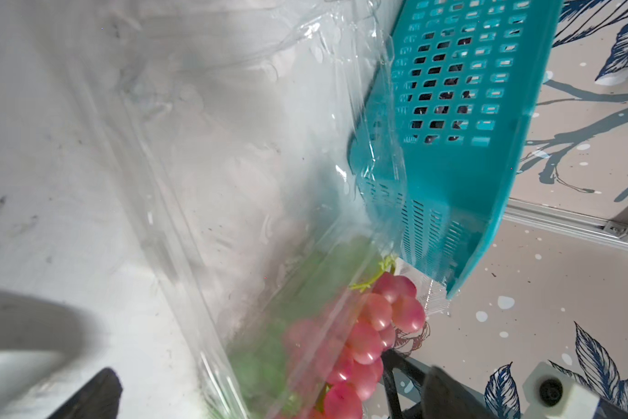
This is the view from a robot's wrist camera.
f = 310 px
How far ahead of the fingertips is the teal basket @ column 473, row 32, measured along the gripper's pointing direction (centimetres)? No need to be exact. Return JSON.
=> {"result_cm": 17}
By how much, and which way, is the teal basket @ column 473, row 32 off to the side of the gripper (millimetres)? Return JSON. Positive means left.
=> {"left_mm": -139}
